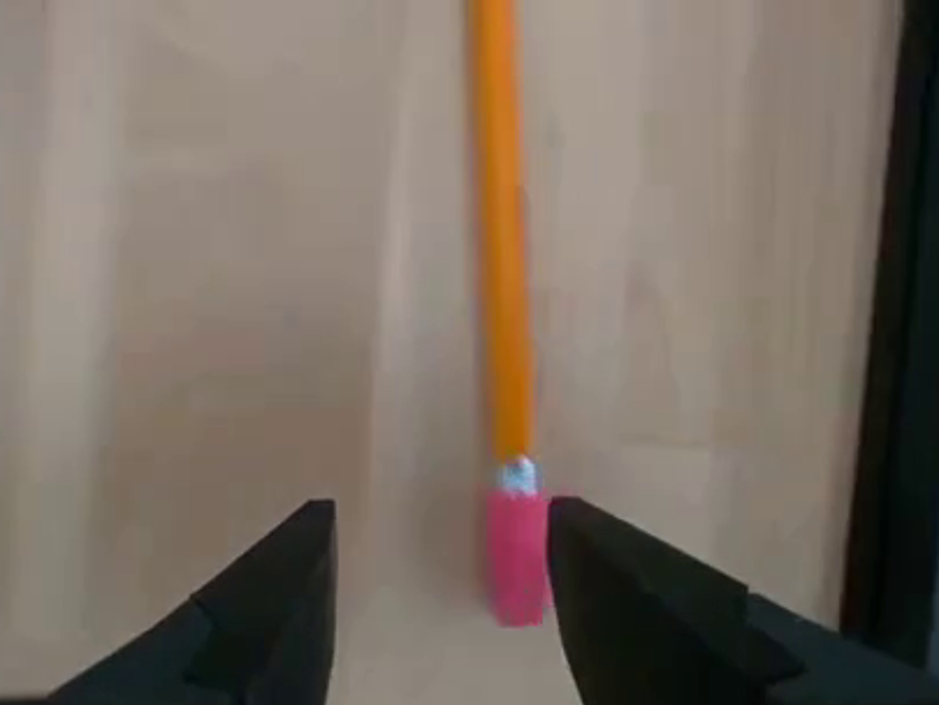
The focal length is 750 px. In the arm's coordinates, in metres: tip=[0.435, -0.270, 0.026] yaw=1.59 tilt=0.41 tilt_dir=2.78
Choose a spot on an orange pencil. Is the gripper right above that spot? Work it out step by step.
Orange pencil: pixel (518, 502)
Where the gripper would land: (415, 525)
Offset right in the image ≈ 0.019 m
Offset up in the image ≈ 0.005 m
Image right, in the arm's axes = (cos(yaw), sin(yaw)) = (cos(1.59), sin(1.59)) = (-0.019, 1.000)
Image up, in the arm's axes = (-sin(yaw), cos(yaw)) = (-1.000, -0.019)
Move = offset right × image right + offset up × image up = 0.019 × (-0.019, 1.000) + 0.005 × (-1.000, -0.019) = (-0.005, 0.019) m
New position = tip + move = (0.435, -0.270) + (-0.005, 0.019) = (0.430, -0.251) m
Length of the move = √((-0.005)² + 0.019²) = 0.01965 m
Lined up (within 0.02 m)? 0.01965 < 0.02, so yes
